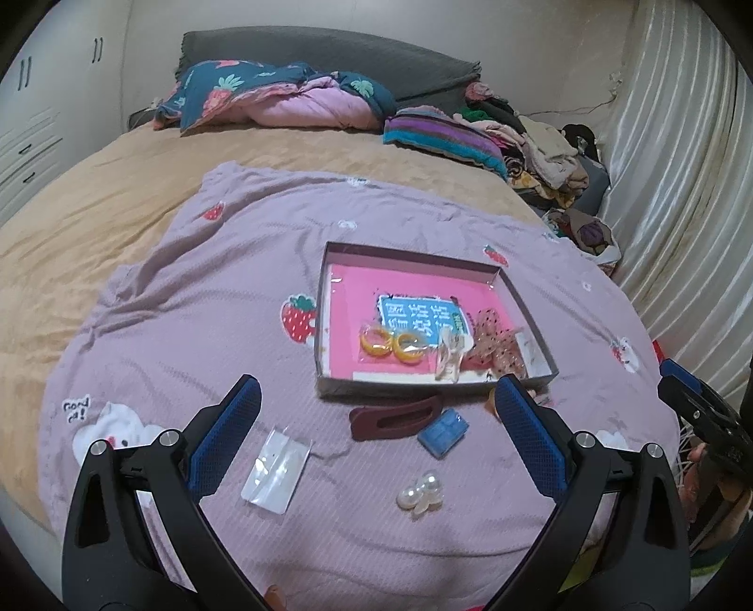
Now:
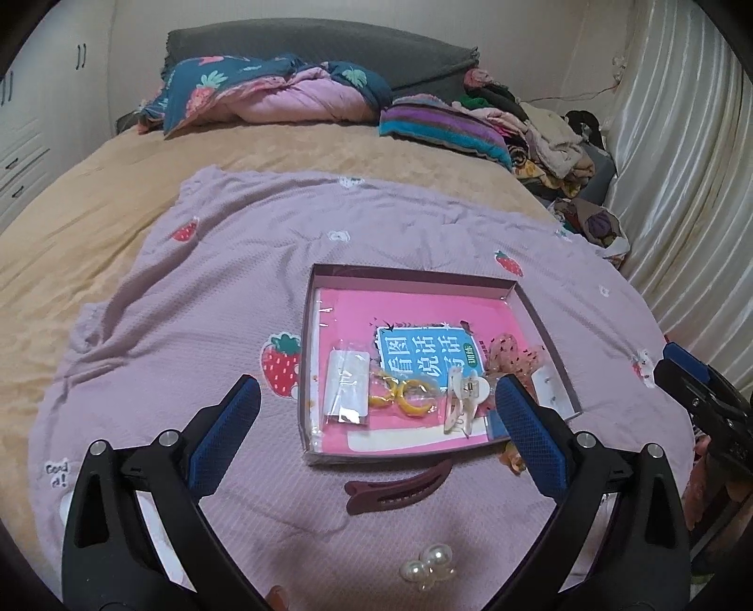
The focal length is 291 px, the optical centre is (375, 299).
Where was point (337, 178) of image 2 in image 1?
[345, 178]
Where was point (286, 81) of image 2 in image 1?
[298, 88]
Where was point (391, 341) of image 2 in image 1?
[391, 307]
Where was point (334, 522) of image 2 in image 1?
[339, 447]
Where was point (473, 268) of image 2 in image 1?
[463, 256]
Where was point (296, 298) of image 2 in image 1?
[311, 270]
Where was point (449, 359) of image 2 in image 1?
[440, 323]
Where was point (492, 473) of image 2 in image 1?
[478, 417]
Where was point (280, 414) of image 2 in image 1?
[296, 356]
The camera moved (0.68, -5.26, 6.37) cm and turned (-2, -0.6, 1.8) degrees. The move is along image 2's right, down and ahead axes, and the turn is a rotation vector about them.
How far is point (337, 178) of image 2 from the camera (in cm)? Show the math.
Same point in image 1: (345, 178)
Lens distortion: too large to triangulate
Depth ≈ 58.4 cm
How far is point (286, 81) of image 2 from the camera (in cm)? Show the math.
Same point in image 1: (298, 88)
Lens distortion: too large to triangulate
Depth ≈ 90.1 cm
